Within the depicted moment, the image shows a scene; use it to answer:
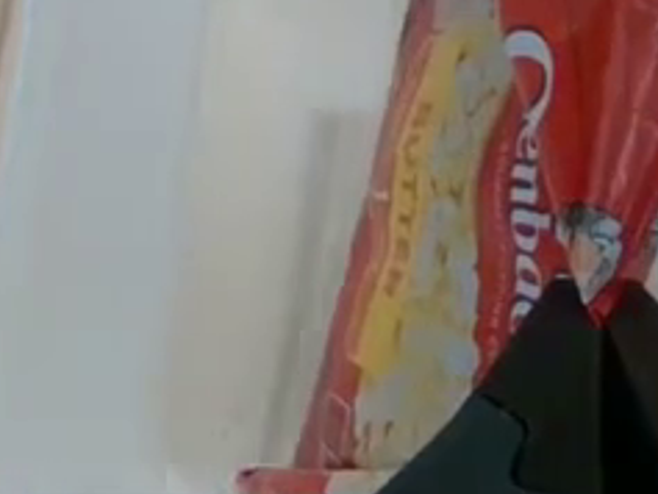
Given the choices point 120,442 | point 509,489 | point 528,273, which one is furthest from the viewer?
point 120,442

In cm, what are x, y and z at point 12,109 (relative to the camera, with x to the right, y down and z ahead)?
(-6.4, -2.9, 19.6)

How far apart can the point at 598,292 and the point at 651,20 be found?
0.104 ft

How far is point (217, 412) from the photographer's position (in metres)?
0.189

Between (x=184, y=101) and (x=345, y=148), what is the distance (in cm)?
3.5

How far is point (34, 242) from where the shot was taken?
0.194m

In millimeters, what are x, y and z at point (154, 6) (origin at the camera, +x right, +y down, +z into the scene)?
(-36, -52, 196)

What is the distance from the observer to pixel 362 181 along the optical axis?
0.614 feet

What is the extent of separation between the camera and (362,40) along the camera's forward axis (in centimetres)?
19.2

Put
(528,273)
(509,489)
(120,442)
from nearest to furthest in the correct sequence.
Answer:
(509,489) → (528,273) → (120,442)

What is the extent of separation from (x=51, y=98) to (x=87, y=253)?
0.034 m

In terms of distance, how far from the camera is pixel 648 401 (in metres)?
0.071

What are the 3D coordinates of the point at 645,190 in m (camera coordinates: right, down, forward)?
(0.035, -0.006, 0.094)

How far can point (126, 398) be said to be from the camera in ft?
0.626

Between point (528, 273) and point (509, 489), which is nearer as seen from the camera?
point (509, 489)

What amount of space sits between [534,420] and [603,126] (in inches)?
1.59

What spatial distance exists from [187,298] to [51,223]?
32mm

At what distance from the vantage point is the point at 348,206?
187 millimetres

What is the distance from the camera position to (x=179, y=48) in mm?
194

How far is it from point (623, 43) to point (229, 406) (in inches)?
4.71

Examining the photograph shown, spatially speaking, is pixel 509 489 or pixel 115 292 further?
pixel 115 292

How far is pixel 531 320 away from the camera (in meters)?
0.089
